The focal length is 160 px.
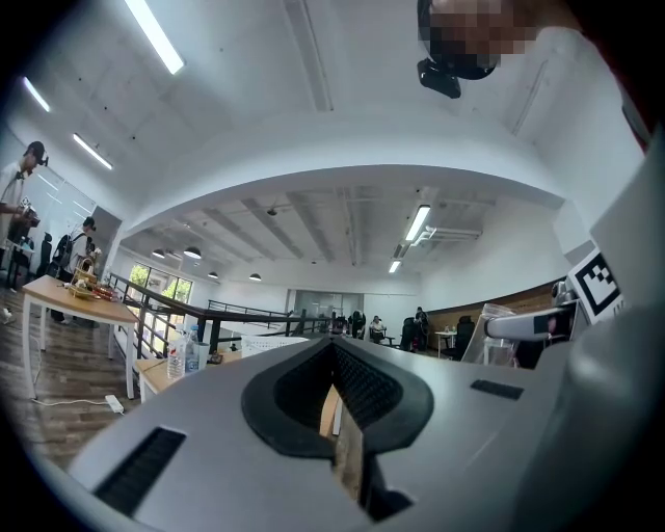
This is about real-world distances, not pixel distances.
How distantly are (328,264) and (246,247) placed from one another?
352.6cm

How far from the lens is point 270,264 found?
272.63 inches

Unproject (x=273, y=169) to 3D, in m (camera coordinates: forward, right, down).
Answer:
(1.227, -0.505, -0.825)

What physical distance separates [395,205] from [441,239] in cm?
122.4

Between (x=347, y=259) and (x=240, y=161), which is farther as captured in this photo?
(x=347, y=259)

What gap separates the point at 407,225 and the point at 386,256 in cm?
197.8

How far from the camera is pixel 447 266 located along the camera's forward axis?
4.312 m

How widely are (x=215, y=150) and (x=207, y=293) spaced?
266.60 inches

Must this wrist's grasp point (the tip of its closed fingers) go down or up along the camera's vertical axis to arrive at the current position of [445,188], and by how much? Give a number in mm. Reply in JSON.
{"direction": "up", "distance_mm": 682}

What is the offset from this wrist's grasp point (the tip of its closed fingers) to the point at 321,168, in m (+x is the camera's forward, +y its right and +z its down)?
(0.982, -0.080, -0.773)

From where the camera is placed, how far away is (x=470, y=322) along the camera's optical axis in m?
2.550

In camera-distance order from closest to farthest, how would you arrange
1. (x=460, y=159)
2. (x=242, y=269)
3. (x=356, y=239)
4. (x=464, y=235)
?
(x=460, y=159), (x=464, y=235), (x=356, y=239), (x=242, y=269)

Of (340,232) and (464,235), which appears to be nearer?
(464,235)

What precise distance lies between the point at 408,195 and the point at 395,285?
13.577 ft

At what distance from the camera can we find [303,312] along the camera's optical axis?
6.275 m

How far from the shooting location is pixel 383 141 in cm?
110.8

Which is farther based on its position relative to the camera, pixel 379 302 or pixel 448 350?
pixel 379 302

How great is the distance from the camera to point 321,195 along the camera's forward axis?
332.6cm

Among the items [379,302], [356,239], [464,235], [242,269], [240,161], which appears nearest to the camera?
[240,161]

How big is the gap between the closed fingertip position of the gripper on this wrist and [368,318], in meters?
6.312

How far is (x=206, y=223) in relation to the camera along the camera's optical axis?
423.6 cm

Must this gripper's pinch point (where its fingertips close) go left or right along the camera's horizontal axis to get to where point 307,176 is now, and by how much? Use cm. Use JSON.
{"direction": "left", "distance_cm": 20.1}

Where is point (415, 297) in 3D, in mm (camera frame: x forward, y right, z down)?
(5842, 3381, 1386)

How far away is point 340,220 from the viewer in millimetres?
4152

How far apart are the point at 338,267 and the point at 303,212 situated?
10.776 feet

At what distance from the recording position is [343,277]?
6.483 meters

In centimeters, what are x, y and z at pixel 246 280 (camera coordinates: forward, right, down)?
(667.2, -384.2, 76.2)
